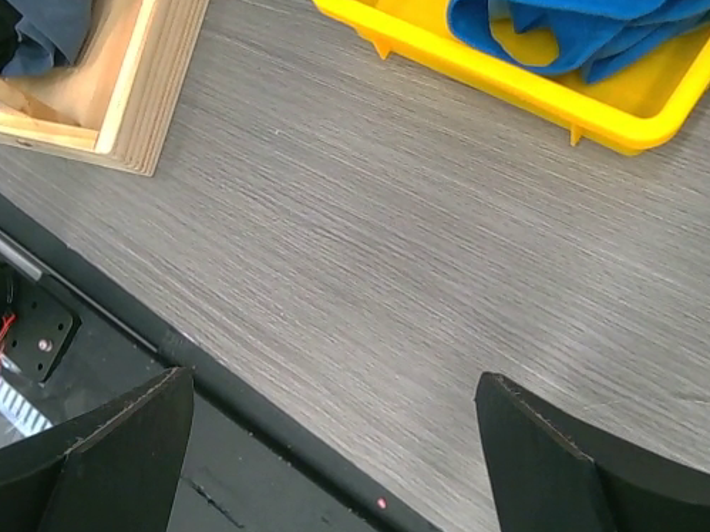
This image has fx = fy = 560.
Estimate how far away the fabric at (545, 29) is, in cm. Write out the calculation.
Real span ≈ 14.2 cm
Opposite edges: (450, 29), (693, 29)
Span in pixels = 693 - 450 = 243 px
Distance = focal length × real span / span in pixels = 560 × 14.2 / 243 = 32.7 cm
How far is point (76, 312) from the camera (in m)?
0.483
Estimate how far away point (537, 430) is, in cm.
10.4
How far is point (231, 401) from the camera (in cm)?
42.7
